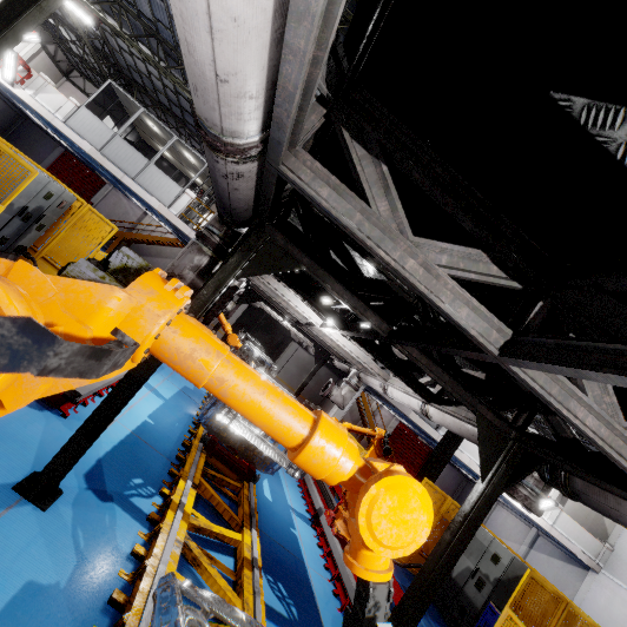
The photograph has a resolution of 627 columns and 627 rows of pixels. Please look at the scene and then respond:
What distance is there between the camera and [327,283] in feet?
14.6

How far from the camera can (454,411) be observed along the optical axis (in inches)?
241

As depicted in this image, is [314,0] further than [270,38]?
No

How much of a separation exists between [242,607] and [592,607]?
25437mm

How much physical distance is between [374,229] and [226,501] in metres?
5.75

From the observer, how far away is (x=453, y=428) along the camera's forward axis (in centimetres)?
628

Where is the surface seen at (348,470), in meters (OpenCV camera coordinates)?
(0.11, 0.49, 1.23)

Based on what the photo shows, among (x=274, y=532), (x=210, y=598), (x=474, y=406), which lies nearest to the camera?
(x=210, y=598)

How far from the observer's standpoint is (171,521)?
447 cm

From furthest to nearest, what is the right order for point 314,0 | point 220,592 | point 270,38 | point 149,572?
point 220,592, point 149,572, point 270,38, point 314,0

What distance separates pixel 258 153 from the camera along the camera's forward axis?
7.73 ft

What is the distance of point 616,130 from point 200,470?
253 inches

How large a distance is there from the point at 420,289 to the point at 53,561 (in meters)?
3.69

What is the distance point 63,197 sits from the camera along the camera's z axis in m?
8.90

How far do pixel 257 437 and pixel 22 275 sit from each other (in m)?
5.88

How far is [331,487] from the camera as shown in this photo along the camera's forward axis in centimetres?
1078

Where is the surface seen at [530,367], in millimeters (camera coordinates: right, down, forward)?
(1325, 317, 2364)

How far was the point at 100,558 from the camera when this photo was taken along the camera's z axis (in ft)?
11.9

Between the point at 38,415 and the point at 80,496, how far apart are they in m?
1.33

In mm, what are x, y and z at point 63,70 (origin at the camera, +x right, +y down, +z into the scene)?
(-18965, -18478, 26845)

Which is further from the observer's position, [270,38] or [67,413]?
[67,413]

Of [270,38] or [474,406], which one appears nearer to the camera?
[270,38]

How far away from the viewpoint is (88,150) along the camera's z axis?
54.9 ft
